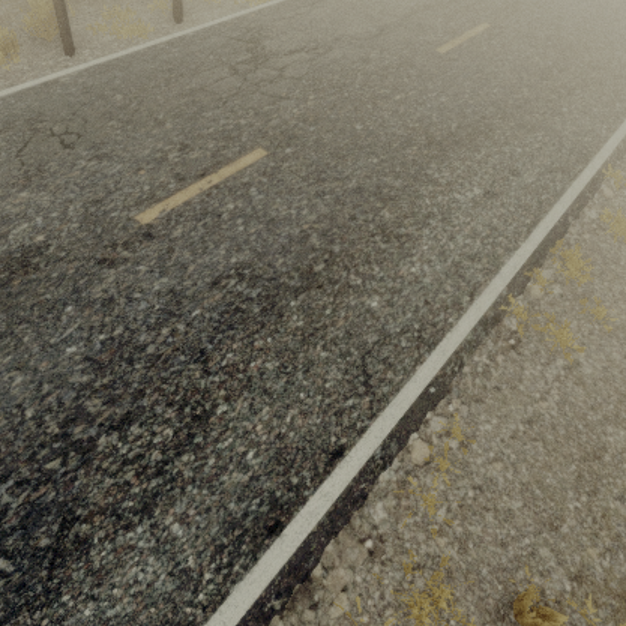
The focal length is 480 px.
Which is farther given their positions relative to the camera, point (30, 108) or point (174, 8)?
point (174, 8)

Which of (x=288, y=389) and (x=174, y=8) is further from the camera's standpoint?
(x=174, y=8)

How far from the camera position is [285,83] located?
7989 millimetres

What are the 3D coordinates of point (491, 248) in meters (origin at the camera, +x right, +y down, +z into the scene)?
(2.36, -0.89, 6.63)

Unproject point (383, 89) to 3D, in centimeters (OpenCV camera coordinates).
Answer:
(122, -398, 838)

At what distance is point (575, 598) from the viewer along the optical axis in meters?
4.54

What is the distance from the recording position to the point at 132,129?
21.7ft

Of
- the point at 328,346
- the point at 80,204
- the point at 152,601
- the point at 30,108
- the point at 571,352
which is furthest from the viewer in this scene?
the point at 30,108

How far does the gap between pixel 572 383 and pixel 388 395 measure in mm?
2299

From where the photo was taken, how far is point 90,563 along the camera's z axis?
370 centimetres

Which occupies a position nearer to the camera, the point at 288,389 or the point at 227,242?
the point at 288,389

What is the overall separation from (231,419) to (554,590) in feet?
10.3

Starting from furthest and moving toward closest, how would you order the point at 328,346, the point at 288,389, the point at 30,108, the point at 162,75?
the point at 162,75 → the point at 30,108 → the point at 328,346 → the point at 288,389

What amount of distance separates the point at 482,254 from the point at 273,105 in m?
3.98

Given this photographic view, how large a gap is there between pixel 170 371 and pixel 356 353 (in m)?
1.96

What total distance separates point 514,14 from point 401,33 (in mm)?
3521

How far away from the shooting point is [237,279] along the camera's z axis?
542 cm

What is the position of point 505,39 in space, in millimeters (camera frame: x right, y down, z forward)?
(4138, -5975, 10442)

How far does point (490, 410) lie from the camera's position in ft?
17.8

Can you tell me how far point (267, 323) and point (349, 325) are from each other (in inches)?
35.9

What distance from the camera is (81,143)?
626 centimetres

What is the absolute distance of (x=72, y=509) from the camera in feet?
12.6

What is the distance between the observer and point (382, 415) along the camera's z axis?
4.95 metres
